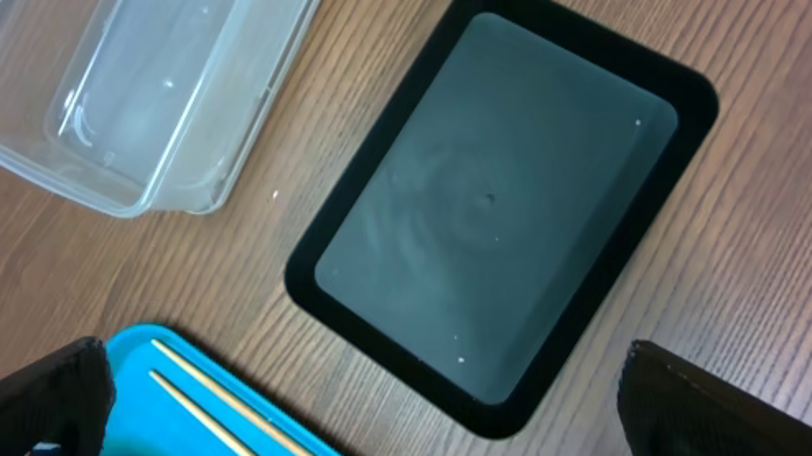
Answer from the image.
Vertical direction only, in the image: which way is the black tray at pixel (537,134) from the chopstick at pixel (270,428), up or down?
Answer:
up
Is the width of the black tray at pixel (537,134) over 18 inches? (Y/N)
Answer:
N
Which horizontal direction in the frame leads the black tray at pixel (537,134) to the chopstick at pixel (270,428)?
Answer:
left
